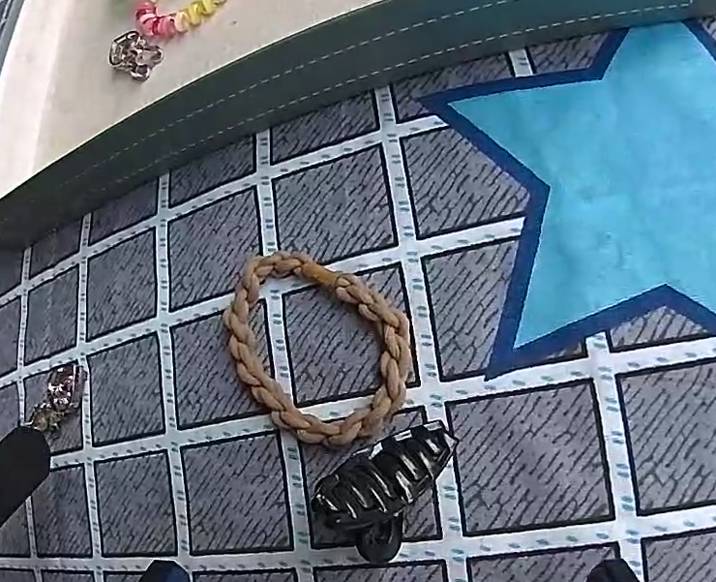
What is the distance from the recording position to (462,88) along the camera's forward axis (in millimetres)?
167

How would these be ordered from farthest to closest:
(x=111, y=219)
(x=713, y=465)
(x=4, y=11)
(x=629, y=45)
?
(x=4, y=11) > (x=111, y=219) > (x=629, y=45) > (x=713, y=465)

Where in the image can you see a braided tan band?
[320,349]

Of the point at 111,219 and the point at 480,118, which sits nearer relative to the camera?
the point at 480,118

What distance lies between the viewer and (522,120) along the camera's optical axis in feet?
0.51

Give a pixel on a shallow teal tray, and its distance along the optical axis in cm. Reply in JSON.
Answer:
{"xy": [362, 42], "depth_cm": 15.7}

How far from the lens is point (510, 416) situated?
5.40 inches

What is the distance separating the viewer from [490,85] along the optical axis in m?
0.16

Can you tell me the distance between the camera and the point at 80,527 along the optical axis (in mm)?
187

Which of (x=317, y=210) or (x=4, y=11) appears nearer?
(x=317, y=210)

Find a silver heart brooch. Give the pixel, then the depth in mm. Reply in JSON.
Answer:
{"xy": [58, 395], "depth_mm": 202}

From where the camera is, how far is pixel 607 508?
0.12m

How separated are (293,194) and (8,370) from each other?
0.493 ft

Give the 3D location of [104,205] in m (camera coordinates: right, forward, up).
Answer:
(-0.100, 0.221, 0.037)

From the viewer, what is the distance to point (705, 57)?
140 millimetres

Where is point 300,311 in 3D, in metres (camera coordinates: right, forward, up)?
(-0.016, 0.169, -0.006)

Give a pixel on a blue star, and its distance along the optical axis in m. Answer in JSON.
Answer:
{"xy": [663, 206], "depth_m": 0.135}

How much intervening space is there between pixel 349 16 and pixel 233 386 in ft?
0.36

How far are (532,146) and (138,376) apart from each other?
141 mm

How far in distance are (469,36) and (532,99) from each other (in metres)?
0.03

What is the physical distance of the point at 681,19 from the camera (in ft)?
0.47
